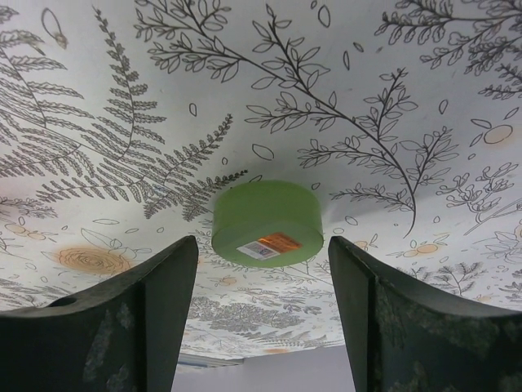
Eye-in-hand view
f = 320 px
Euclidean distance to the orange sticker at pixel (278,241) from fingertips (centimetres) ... 1.4
